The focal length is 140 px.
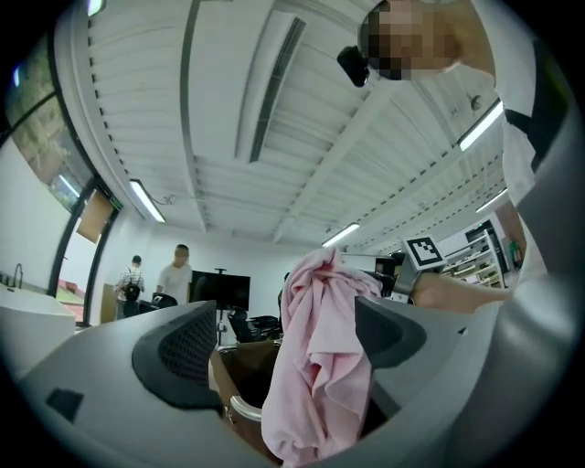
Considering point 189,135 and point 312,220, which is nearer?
point 189,135

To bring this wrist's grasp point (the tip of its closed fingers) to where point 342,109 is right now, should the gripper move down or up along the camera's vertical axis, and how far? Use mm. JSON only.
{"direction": "up", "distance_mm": 1375}

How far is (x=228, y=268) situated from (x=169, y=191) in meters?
2.153

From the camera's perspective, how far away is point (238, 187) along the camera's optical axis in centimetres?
223.6

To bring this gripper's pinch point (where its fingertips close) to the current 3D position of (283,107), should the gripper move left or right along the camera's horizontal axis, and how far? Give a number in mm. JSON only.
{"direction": "left", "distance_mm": 83}

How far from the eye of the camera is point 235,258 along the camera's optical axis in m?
3.322

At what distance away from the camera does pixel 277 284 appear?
3.419 meters

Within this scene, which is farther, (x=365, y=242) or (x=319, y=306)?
(x=365, y=242)

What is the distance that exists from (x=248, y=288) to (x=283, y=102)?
321.1cm

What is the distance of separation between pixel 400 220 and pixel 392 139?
2.684 meters

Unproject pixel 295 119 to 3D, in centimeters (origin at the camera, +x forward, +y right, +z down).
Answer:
(129.0, 5.3, -124.6)

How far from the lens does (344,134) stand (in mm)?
1366

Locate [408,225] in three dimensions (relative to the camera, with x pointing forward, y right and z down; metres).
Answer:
(3.304, 3.413, -0.158)

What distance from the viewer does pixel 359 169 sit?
1893 mm

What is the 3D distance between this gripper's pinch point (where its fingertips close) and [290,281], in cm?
10.6

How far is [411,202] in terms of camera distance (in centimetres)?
251.3

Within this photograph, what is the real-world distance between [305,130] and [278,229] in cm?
245.9

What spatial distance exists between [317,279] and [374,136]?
2.017m

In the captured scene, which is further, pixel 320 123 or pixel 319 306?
pixel 320 123

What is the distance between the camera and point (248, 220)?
321.0 cm

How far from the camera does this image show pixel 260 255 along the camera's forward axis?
3603mm

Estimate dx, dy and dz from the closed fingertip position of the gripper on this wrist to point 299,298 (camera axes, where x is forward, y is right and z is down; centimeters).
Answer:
(9.0, 0.5, 5.2)

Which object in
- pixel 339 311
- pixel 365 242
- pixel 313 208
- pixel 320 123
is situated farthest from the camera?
pixel 365 242

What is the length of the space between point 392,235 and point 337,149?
3665mm

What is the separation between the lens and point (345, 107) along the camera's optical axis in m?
1.131

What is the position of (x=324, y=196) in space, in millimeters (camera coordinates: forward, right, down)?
(2470, 612, -644)

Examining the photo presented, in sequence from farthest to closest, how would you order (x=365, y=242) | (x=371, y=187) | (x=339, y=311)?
(x=365, y=242), (x=371, y=187), (x=339, y=311)
